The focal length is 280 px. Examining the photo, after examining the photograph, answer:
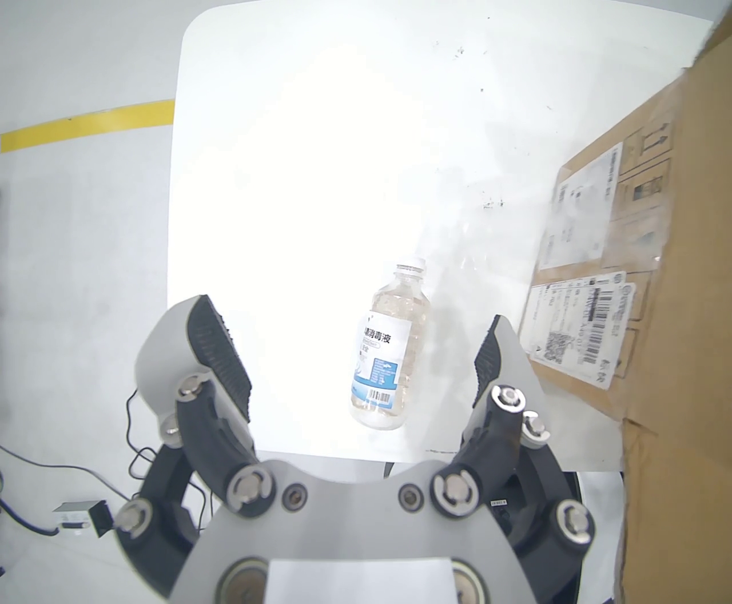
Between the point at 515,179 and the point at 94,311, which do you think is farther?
the point at 94,311

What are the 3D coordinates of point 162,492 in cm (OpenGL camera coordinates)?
(-5.4, -5.3, -7.3)

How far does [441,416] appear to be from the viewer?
0.332 meters

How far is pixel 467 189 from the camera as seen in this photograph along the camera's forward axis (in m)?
0.323

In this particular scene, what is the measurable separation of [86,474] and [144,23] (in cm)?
190.6

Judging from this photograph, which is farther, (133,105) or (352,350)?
(133,105)

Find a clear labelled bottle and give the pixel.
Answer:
(390, 354)

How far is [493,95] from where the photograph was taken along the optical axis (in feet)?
1.038

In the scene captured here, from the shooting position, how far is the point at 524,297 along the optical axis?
319 millimetres

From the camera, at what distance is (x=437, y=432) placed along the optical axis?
33.3 centimetres

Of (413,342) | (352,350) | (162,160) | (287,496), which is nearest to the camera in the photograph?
(287,496)

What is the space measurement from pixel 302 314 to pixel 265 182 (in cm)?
17.7

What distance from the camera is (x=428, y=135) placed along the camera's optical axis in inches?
12.87

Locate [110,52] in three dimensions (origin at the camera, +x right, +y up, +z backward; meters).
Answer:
(-1.048, 1.077, -1.024)

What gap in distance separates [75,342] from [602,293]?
157.1cm

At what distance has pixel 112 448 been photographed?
1.029m

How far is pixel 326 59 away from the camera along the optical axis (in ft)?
1.105

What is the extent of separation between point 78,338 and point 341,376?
1.298 metres
